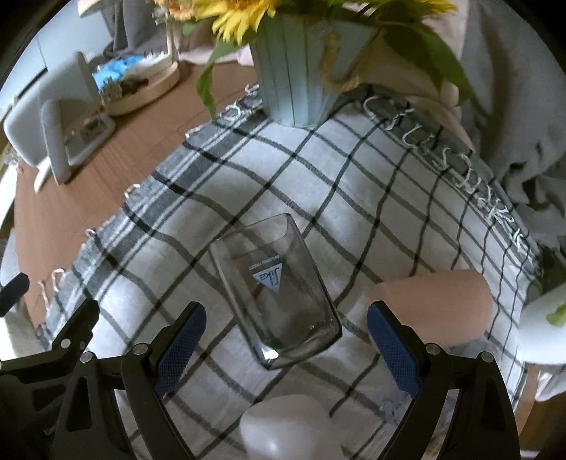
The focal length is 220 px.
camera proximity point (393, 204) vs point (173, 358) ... point (173, 358)
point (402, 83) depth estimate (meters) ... 0.225
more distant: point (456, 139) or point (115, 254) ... point (456, 139)
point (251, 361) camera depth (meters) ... 0.158
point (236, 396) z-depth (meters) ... 0.145
